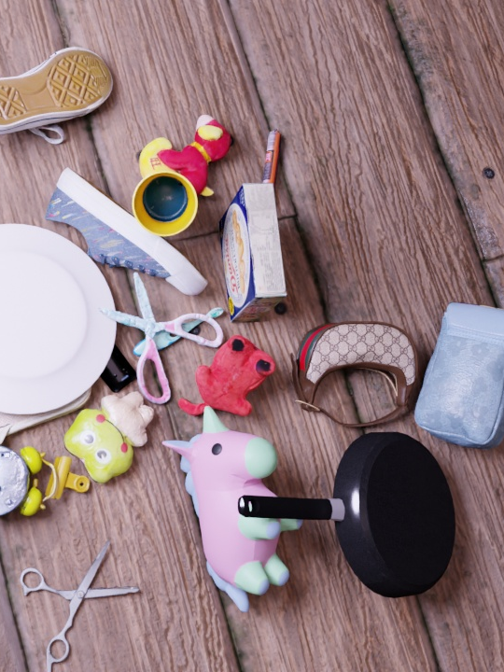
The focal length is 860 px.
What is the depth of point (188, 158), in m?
1.118
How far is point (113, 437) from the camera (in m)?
1.040
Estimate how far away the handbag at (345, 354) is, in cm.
112.8
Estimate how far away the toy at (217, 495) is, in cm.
103.6
